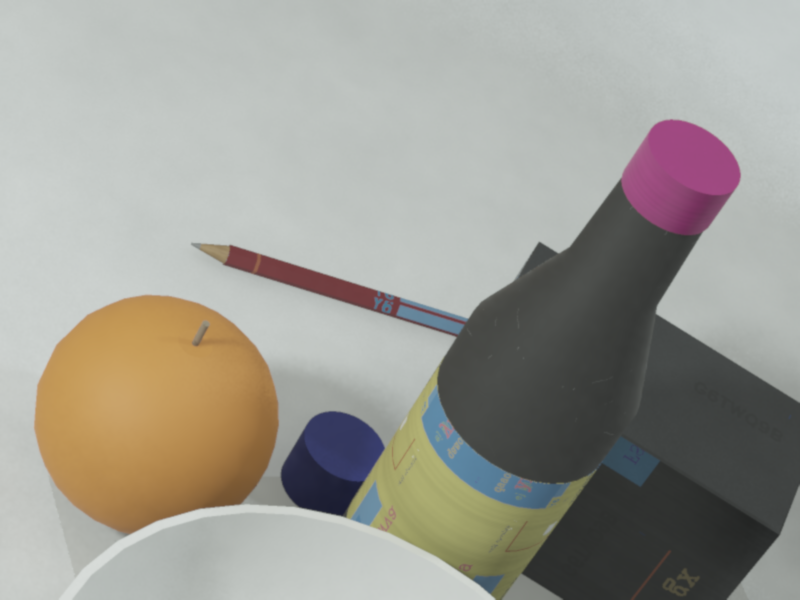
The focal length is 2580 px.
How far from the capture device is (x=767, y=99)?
120.4 centimetres

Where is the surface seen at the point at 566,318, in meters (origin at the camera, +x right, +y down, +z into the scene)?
(0.050, 0.006, 0.770)

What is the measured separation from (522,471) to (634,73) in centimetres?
41.6

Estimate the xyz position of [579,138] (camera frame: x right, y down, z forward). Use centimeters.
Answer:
(7.8, -7.0, 112.5)

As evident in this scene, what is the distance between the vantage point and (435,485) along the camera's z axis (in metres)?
0.812

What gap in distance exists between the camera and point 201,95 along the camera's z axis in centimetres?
104.1

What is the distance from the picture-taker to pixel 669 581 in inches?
35.79

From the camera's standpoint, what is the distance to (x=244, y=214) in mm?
1003

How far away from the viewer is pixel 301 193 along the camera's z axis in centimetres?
102.5

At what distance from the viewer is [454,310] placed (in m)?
1.016

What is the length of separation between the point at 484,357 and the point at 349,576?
0.090 m

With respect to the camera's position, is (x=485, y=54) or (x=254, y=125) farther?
(x=485, y=54)

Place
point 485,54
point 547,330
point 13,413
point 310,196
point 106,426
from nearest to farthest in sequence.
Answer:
point 547,330
point 106,426
point 13,413
point 310,196
point 485,54

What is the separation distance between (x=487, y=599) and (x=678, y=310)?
0.285 m

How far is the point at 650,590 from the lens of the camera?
0.915 m

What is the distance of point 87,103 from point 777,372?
305 millimetres

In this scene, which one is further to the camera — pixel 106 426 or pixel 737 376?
pixel 737 376

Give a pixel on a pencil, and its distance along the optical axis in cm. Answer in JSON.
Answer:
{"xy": [334, 288], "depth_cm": 98.6}
